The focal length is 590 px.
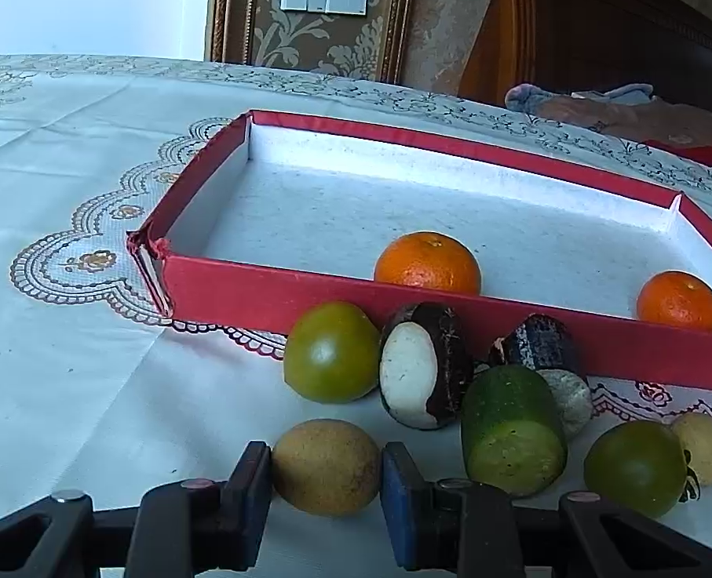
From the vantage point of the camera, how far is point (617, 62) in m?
1.48

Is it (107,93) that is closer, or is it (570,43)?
(107,93)

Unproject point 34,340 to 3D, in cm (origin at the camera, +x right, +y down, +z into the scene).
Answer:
(-12.2, 1.9, 19.9)

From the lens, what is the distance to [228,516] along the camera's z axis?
0.10m

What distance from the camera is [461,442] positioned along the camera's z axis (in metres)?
0.19

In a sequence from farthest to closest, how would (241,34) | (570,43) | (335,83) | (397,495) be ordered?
(570,43) > (241,34) > (335,83) > (397,495)

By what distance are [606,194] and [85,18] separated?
795mm

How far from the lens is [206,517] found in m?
0.10

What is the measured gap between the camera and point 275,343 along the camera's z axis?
22.3cm

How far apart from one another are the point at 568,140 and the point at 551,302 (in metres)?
0.38

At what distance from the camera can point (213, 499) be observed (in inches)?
4.03

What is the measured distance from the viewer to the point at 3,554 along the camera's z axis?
2.90 inches

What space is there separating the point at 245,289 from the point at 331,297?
0.03m

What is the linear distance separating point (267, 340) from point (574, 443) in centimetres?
12.2

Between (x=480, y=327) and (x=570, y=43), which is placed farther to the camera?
(x=570, y=43)

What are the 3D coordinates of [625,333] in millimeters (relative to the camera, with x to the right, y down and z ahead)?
(107, 17, 216)

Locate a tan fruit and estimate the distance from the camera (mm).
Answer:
[325,466], 138 mm

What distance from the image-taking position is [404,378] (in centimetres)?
17.9
